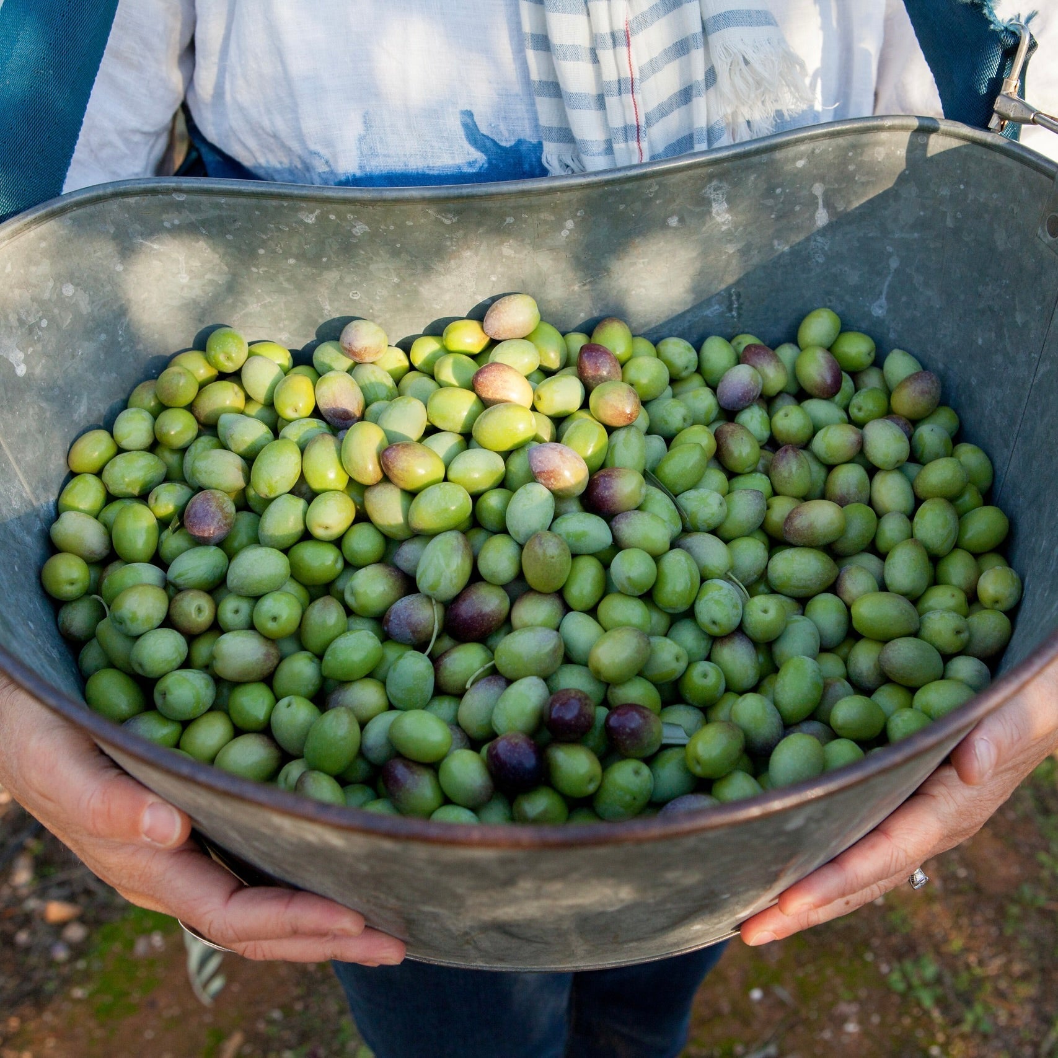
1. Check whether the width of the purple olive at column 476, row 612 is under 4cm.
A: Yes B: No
A
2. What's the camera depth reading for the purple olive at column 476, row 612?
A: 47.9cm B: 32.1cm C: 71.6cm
A
